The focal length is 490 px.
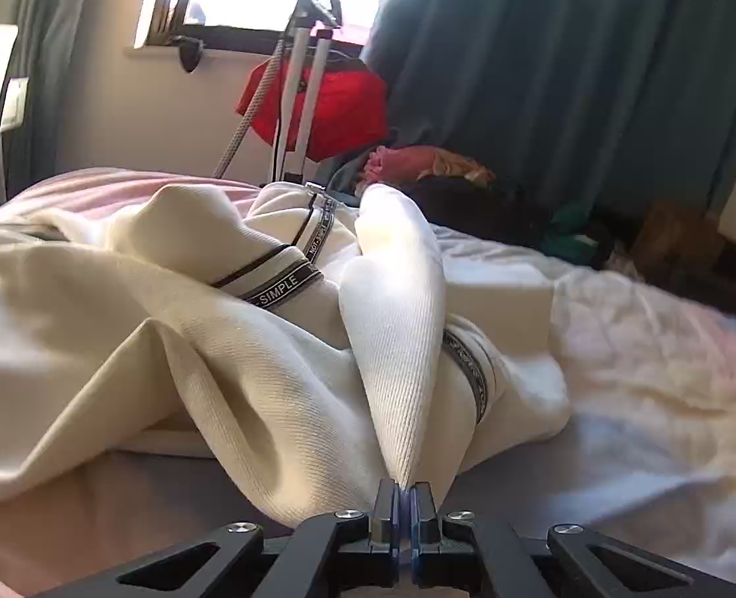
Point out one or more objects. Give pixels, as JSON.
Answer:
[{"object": "cream garment", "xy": [397, 339]}]

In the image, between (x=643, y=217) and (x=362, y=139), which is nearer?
(x=362, y=139)

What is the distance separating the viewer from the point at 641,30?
1380mm

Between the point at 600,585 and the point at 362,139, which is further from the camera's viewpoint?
the point at 362,139

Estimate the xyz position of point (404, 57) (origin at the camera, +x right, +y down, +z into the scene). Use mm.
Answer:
(98, -761, 1410)

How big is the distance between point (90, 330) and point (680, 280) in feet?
4.287

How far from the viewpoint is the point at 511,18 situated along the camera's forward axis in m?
1.387

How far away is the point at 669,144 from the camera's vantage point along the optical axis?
158.2 centimetres

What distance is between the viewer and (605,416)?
35.5cm

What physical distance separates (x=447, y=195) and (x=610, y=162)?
847 mm

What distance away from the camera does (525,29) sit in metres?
1.406

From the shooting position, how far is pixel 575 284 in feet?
2.025

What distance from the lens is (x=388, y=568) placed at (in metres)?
0.088

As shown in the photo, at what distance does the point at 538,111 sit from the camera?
1.528 meters

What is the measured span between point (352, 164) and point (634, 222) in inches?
43.50

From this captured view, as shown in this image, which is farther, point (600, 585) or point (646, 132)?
point (646, 132)

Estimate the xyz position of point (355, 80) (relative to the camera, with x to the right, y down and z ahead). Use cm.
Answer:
(-4.1, -57.7, 120.4)

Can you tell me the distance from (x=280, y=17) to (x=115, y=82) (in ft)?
2.007
